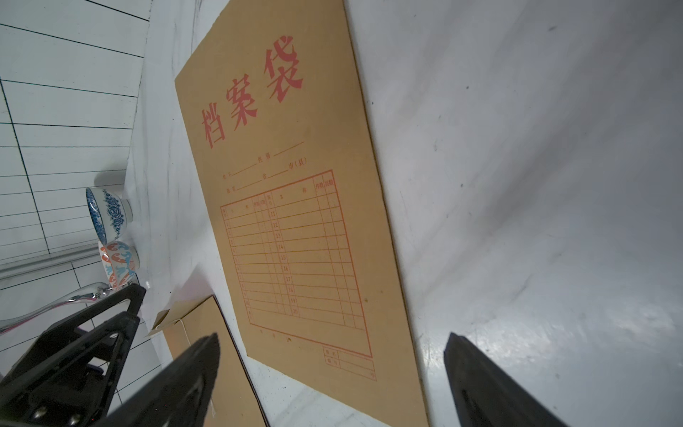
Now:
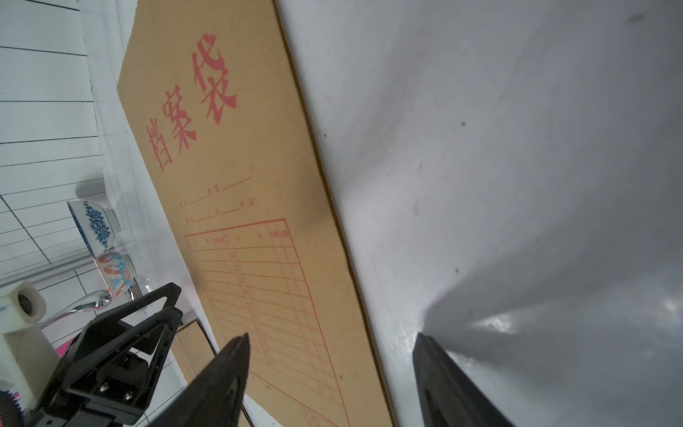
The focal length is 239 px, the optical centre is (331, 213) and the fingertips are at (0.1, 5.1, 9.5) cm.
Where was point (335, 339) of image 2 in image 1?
[365, 266]
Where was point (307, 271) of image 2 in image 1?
[345, 211]
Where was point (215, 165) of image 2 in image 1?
[270, 135]
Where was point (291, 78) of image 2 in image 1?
[353, 64]
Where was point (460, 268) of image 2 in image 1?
[464, 183]
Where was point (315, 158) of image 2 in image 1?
[364, 119]
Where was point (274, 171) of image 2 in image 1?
[327, 133]
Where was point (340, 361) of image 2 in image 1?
[367, 285]
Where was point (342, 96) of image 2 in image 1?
[388, 75]
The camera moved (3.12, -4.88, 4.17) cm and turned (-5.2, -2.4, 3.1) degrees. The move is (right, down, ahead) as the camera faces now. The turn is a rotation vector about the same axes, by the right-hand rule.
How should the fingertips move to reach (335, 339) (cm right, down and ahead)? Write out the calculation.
In image 1: (365, 266)
Lens distortion: small
Corrected for the turn = (365, 266) rotated by (5.2, 2.4, -3.1) degrees = (377, 242)
Disparity in y = 242 - 339 = -97 px
Pixels from centre = 242 - 213 = 29 px
Depth = (focal length · move down - pixels from centre · move ahead) / disparity = (239 · (-4.88) - 29 · 4.17) / (-97) = (-1166.32 - 120.93) / (-97) = -1287.25 / (-97) = 13.3 cm
Right of the camera ≈ 0.2 cm
Down from the camera ≈ 6.5 cm
Offset = (right, down, depth) - fingertips = (0.2, 6.5, 13.3) - (0.1, 5.1, 9.5) = (0.1, 1.4, 3.8) cm
Between the fingers? no
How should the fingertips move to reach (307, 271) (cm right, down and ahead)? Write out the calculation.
In image 1: (345, 211)
Lens distortion: small
Corrected for the turn = (345, 211) rotated by (5.2, 2.4, -3.1) degrees = (354, 188)
Disparity in y = 188 - 271 = -83 px
Pixels from centre = 188 - 213 = -25 px
Depth = (focal length · move down - pixels from centre · move ahead) / disparity = (239 · (-4.88) - (-25) · 4.17) / (-83) = (-1166.32 - (-104.25)) / (-83) = -1062.07 / (-83) = 12.8 cm
Right of the camera ≈ -1.3 cm
Down from the camera ≈ 2.9 cm
Offset = (right, down, depth) - fingertips = (-1.3, 2.9, 12.8) - (0.1, 5.1, 9.5) = (-1.4, -2.2, 3.3) cm
Between the fingers? no
